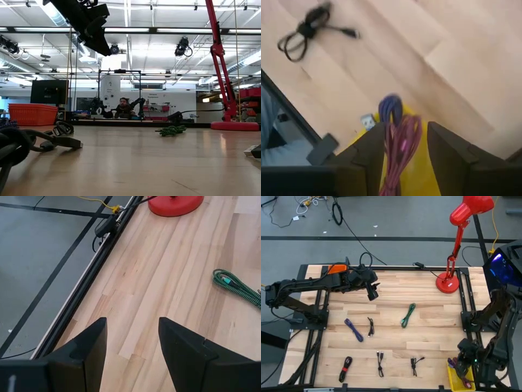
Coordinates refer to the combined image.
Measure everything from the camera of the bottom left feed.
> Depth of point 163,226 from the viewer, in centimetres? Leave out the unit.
46.2
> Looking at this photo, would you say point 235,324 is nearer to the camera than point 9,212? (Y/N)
Y
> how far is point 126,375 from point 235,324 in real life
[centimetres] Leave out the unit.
20.6
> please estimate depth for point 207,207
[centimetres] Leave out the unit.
46.1
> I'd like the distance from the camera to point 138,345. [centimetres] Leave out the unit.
32.6
